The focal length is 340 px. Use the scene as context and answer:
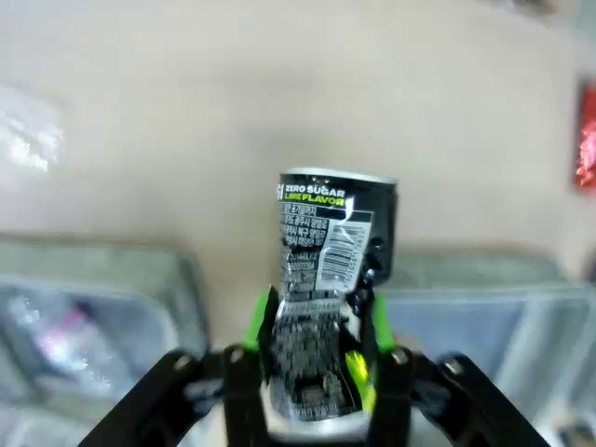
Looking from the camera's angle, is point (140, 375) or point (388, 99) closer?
point (388, 99)

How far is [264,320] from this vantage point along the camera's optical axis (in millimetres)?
127

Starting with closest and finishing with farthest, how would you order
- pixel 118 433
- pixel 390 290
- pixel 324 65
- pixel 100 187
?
1. pixel 118 433
2. pixel 390 290
3. pixel 324 65
4. pixel 100 187

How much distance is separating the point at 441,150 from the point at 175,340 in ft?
0.831

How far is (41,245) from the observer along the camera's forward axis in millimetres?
262

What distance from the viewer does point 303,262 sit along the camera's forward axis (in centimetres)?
12.6

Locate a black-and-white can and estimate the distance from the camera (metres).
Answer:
[331, 234], 0.121 metres

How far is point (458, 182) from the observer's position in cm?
26.8

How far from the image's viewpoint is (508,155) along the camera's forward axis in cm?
26.1

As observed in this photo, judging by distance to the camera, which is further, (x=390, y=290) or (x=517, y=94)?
(x=517, y=94)

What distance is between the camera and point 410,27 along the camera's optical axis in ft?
0.755

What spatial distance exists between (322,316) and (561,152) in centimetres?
30.2

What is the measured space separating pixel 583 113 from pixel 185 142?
0.382 metres

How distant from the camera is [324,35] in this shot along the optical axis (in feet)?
0.762

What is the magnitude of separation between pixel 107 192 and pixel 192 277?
0.353ft

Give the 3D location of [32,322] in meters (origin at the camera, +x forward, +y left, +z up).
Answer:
(0.236, 0.255, -0.089)

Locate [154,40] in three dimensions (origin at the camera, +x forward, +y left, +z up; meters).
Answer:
(0.227, 0.121, 0.154)

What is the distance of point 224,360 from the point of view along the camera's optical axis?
0.339 feet
